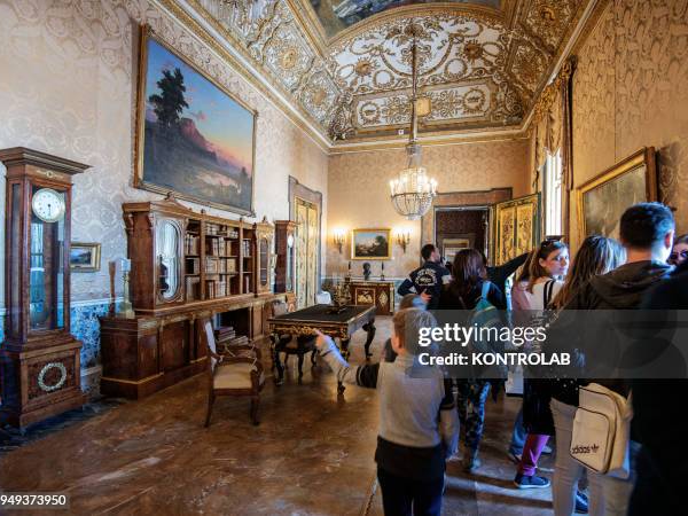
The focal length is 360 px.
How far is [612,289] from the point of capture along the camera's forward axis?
148 cm

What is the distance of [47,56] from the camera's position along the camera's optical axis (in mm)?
3785

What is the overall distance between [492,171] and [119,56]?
929 centimetres

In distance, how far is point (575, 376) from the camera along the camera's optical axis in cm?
181

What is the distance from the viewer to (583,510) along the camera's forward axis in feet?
7.84

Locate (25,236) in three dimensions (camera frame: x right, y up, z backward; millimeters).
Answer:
(-3053, 204, -3403)

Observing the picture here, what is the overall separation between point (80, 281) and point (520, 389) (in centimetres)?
511

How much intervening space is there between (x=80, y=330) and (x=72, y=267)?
746 mm

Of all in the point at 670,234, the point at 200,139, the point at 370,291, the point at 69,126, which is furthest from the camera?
the point at 370,291

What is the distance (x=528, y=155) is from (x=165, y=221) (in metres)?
9.56

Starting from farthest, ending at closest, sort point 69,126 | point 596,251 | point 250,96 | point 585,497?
point 250,96, point 69,126, point 585,497, point 596,251

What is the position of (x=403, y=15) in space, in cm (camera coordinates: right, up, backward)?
(125, 516, -760)

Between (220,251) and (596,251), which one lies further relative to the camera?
(220,251)

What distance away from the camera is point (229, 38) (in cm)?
632

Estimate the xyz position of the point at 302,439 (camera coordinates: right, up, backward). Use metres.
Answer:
(-0.39, -1.68, -3.30)

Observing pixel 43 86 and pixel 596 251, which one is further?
pixel 43 86

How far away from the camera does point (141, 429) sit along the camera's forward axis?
136 inches

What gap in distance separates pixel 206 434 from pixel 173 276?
7.88 feet

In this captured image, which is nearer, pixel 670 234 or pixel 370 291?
pixel 670 234

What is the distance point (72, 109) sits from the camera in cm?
405

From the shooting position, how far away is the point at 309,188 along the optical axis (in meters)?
10.3

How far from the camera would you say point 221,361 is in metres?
3.79

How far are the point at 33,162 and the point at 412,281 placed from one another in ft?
13.2
